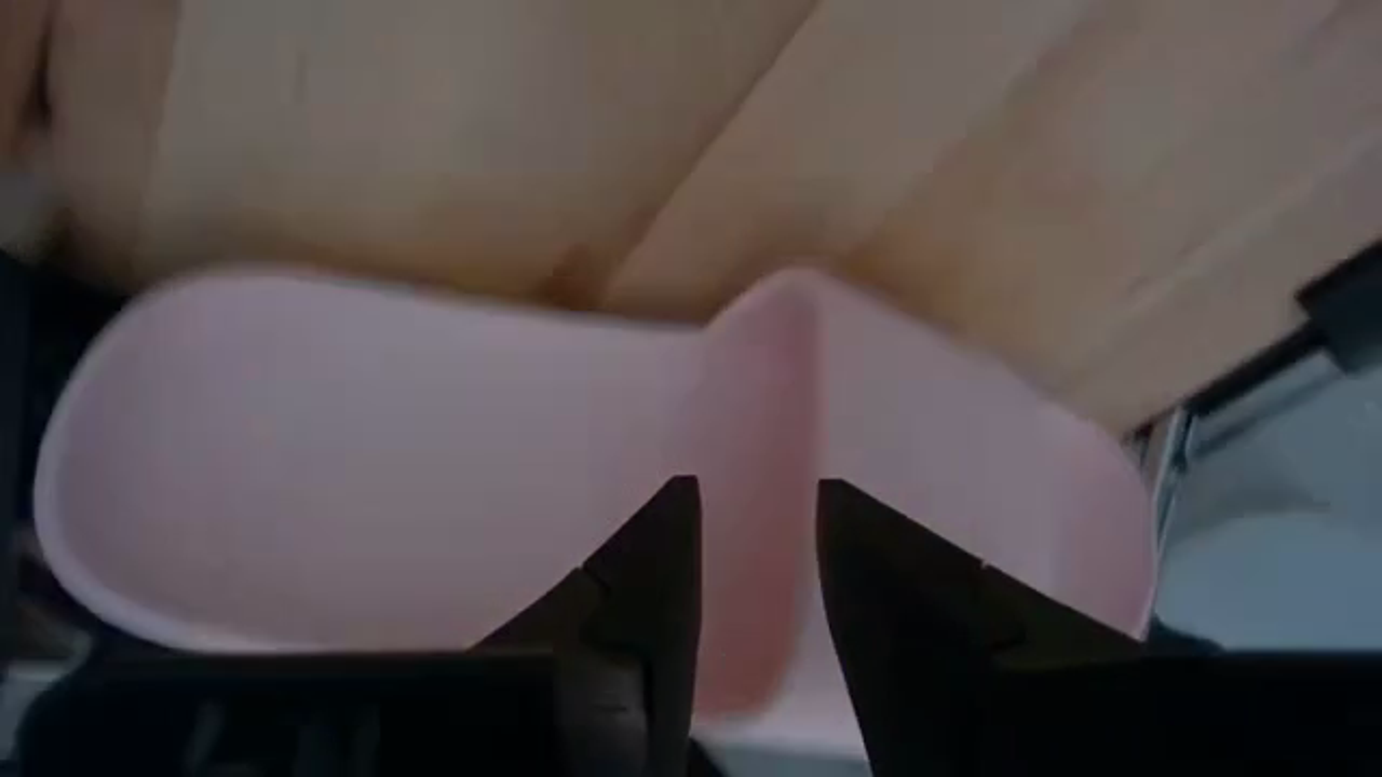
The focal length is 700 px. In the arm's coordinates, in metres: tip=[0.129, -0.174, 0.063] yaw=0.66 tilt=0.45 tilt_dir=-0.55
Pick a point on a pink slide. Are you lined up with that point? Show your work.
Pink slide: pixel (353, 454)
Going straight down, the gripper lands at: (680, 243)
Error right in the picture ≈ -0.076 m
Error up in the picture ≈ -0.022 m
Picture right, in the arm's axes = (cos(yaw), sin(yaw)) = (cos(0.66), sin(0.66)) = (0.790, 0.613)
Picture up, in the arm's axes = (-sin(yaw), cos(yaw)) = (-0.613, 0.790)
Move = error right * picture right + error up * picture up = -0.076 * (0.790, 0.613) + (-0.022) * (-0.613, 0.790) = (-0.047, -0.064) m
New position = tip + move = (0.129, -0.174) + (-0.047, -0.064) = (0.082, -0.238) m
Distance to move = sqrt((-0.047)^2 + (-0.064)^2) = 0.079 m
Lined up (within 0.02 m)? 0.079 >= 0.02, so no
